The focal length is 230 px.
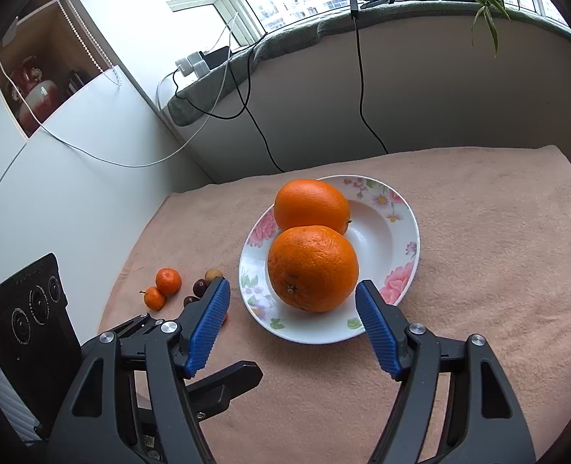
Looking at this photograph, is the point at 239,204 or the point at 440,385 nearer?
the point at 440,385

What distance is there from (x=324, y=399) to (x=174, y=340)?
144 mm

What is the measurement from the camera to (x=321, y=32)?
0.255m

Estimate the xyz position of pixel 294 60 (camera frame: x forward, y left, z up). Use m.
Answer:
(0.314, -0.013, 0.294)

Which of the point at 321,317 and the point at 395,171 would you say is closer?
the point at 321,317

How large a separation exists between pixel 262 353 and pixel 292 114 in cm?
40.5

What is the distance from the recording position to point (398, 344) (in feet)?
0.217

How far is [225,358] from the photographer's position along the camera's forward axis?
0.692ft

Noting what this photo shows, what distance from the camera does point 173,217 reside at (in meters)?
0.460

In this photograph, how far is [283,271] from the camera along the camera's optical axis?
16.8 cm

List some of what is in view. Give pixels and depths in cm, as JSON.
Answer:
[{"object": "big orange", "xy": [313, 268], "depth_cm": 15.6}, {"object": "flowered plate", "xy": [400, 256], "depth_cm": 17.2}, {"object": "bench", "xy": [474, 286], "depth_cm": 14.1}]

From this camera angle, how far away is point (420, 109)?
0.310m

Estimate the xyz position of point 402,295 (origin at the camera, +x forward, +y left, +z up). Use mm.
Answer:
(146, -84, -47)

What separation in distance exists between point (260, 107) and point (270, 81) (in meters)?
0.063

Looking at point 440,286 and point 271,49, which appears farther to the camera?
point 271,49

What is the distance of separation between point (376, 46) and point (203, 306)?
0.403 metres

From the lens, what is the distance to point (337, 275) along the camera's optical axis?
15.6cm

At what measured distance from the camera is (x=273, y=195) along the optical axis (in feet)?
1.103
